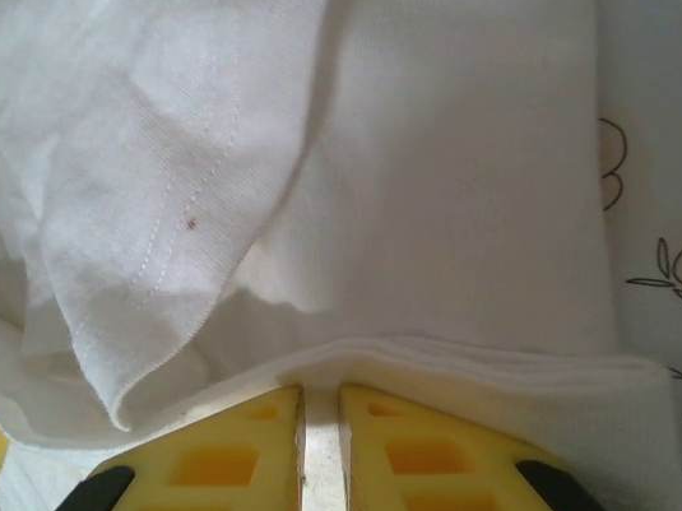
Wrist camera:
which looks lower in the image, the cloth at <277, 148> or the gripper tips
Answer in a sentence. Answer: The gripper tips are lower in the image.
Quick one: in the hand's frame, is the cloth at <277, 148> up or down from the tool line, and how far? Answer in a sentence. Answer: The TCP, moving up or down in the gripper's own frame to center on the cloth at <277, 148>, needs to go 0.048 m up.
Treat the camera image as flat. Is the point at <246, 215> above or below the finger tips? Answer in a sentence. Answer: In the camera image, the point at <246, 215> is above the finger tips.
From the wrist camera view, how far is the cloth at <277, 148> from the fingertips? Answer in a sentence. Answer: The straight-line distance between the gripper tips and the cloth at <277, 148> is 0.049 m.
